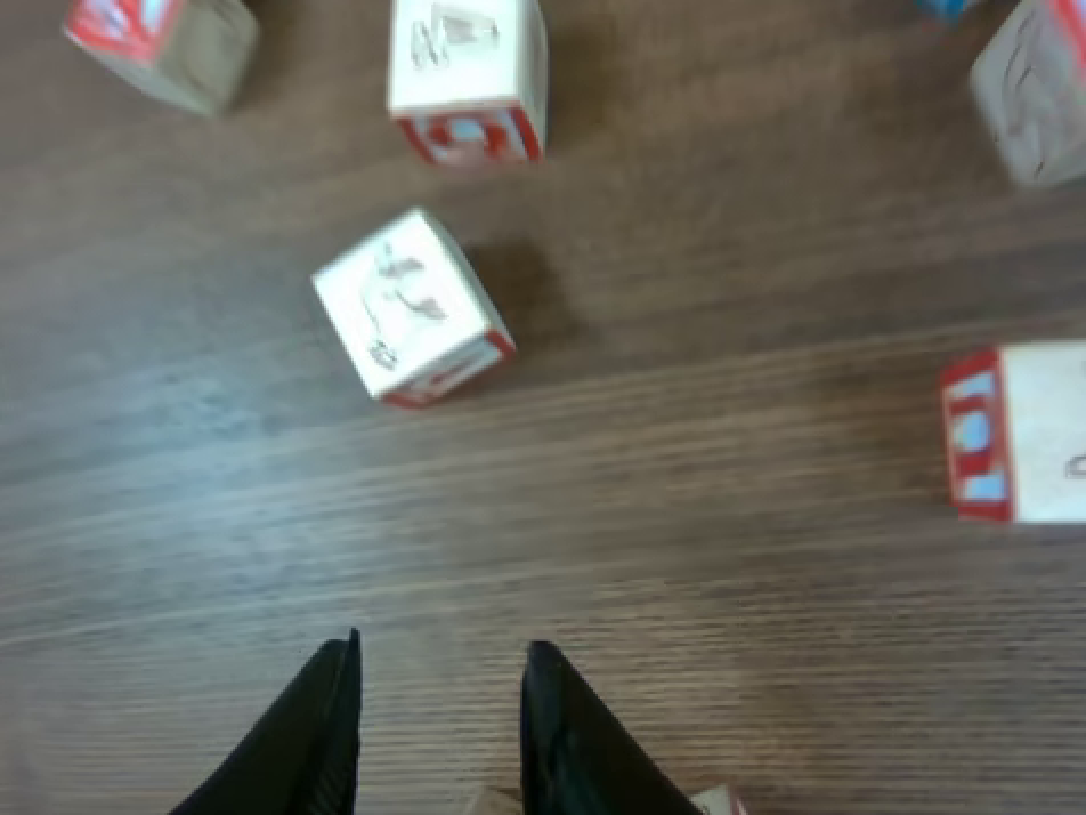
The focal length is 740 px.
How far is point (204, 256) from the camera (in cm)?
20.8
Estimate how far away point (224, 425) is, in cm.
20.1
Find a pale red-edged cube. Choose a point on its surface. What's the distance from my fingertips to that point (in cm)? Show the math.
Where the fingertips would meet: pixel (438, 676), depth ≈ 9.5 cm
Pale red-edged cube: pixel (1057, 407), depth ≈ 11.9 cm
Forward = object depth − fingertip depth = 11.9 − 9.5 = 2.4 cm
Right of the fingertips ≈ 10.0 cm
Down from the fingertips ≈ -3.4 cm
Straight-line distance = √(forward² + right² + down²) = √(2.4² + 10.0² + (-3.4)²) = 10.8 cm
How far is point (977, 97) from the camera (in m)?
0.152
